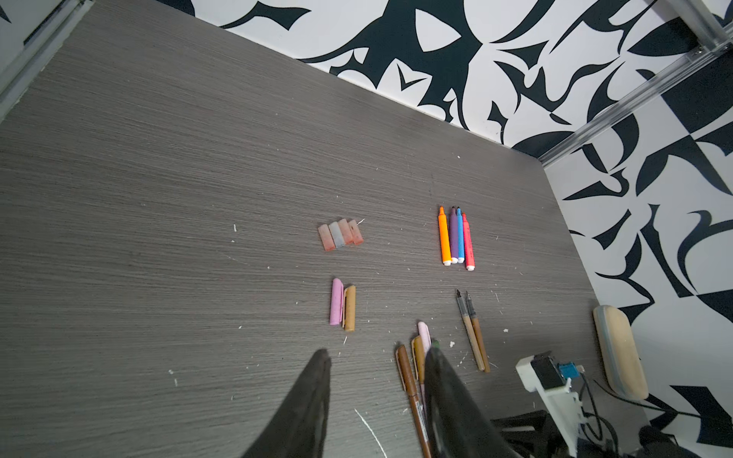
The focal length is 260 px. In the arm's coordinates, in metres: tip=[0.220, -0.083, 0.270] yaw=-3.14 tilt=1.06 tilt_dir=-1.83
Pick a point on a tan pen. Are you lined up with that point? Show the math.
Tan pen: at (462, 302)
Going straight down, the gripper lands at: (277, 379)
Gap right in the image: about 0.295 m
Gap up in the image: about 0.110 m
Image right, in the arm's axes = (cos(yaw), sin(yaw)) = (cos(-3.14), sin(-3.14)) = (-1.000, -0.002)
Image up, in the arm's axes = (-sin(yaw), cos(yaw)) = (0.002, -1.000)
Move = gap right * image right + gap up * image up = 0.295 * (-1.000, -0.002) + 0.110 * (0.002, -1.000) = (-0.295, -0.111) m
New position = tip + move = (0.220, -0.083) + (-0.295, -0.111) = (-0.075, -0.194) m
Length of the move = sqrt((-0.295)^2 + (-0.111)^2) = 0.315 m
Lined up (within 0.02 m)? 0.315 >= 0.02, so no
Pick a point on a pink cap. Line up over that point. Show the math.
Pink cap: at (337, 291)
Going straight down, the gripper lands at: (277, 379)
Gap right in the image: about 0.061 m
Gap up in the image: about 0.099 m
Image right, in the arm's axes = (cos(yaw), sin(yaw)) = (cos(-3.14), sin(-3.14)) = (-1.000, -0.002)
Image up, in the arm's axes = (-sin(yaw), cos(yaw)) = (0.002, -1.000)
Move = gap right * image right + gap up * image up = 0.061 * (-1.000, -0.002) + 0.099 * (0.002, -1.000) = (-0.061, -0.099) m
New position = tip + move = (0.220, -0.083) + (-0.061, -0.099) = (0.159, -0.182) m
Length of the move = sqrt((-0.061)^2 + (-0.099)^2) = 0.116 m
Already lined up (within 0.02 m)? 0.116 >= 0.02, so no
